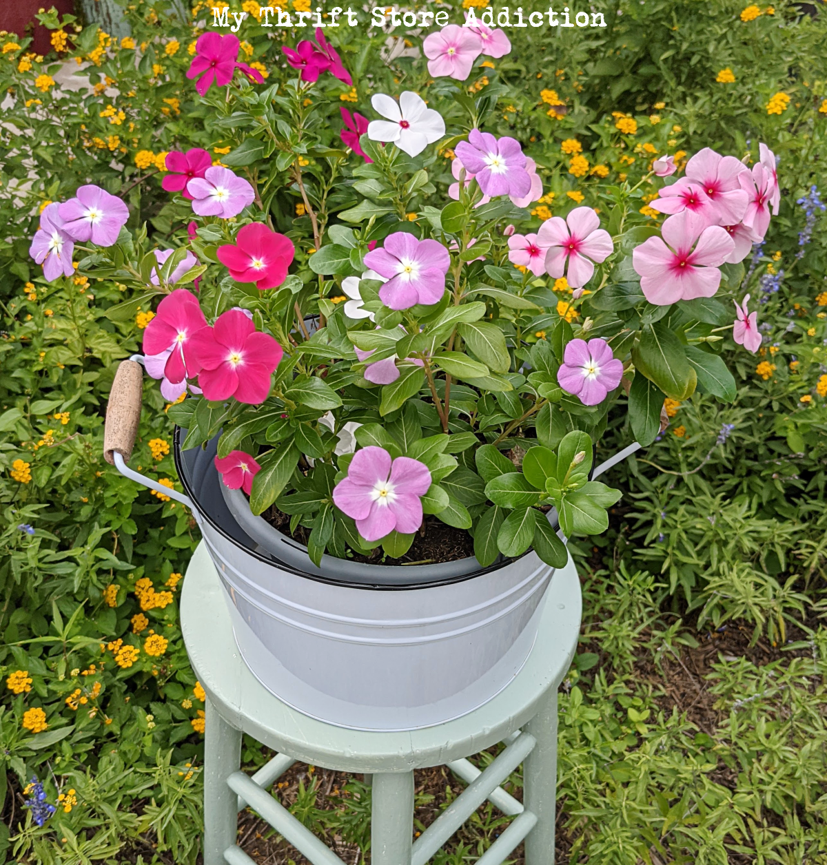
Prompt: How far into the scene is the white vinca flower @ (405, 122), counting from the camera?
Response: Approximately 75.4 centimeters

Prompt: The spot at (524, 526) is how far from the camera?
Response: Approximately 69.6 centimeters

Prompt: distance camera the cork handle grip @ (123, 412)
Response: Approximately 78.3 centimeters

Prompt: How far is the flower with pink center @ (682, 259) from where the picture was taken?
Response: Approximately 64.8 centimeters

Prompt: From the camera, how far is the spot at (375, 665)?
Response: Approximately 74.3 centimeters

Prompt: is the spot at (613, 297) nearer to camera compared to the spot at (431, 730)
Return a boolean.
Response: True

